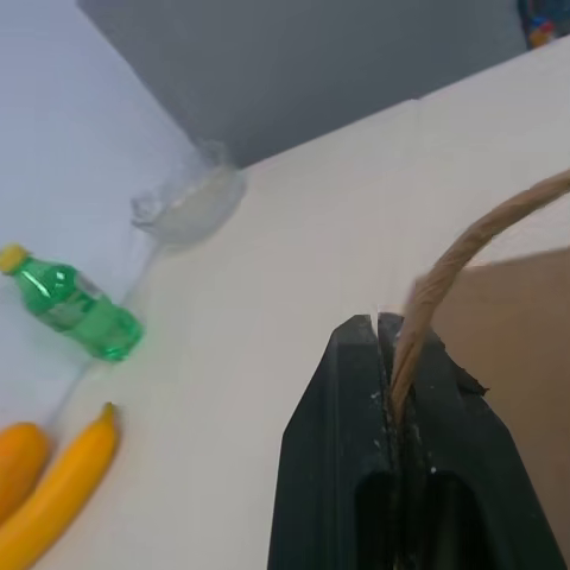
<question>Before the grasp: does the green bottle fit within a 4 cm grip aperture? Write 1 for yes and 0 for no.</question>
<answer>0</answer>
<question>Give an estimate of the overall length of the green bottle. (Unit: centimetres)</question>
<answer>16.0 cm.</answer>
<question>Estimate the distance from the camera to the green bottle. (Unit: centimetres)</question>
<answer>46.1 cm.</answer>
